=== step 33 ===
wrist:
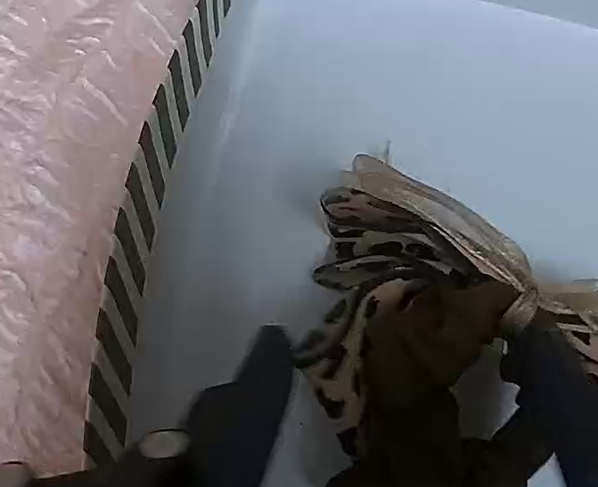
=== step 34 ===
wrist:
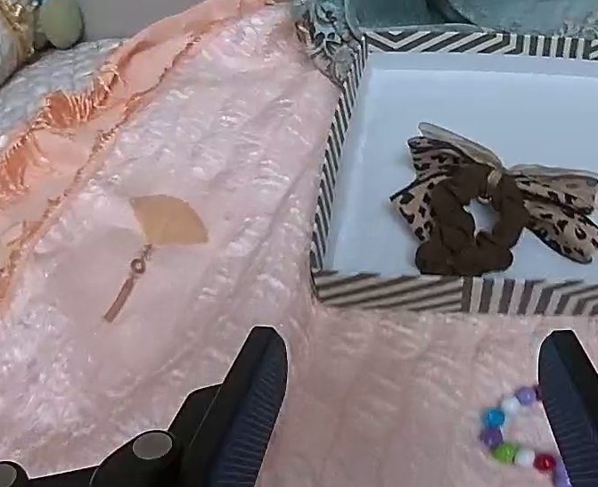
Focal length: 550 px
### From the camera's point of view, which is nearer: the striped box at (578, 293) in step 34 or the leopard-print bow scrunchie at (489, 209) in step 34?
The striped box

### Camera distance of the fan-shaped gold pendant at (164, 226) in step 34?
Approx. 366 millimeters

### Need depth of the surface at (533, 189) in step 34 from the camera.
Approx. 293 millimeters

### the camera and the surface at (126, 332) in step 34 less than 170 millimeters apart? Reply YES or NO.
NO

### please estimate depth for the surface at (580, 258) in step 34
Approx. 285 millimeters

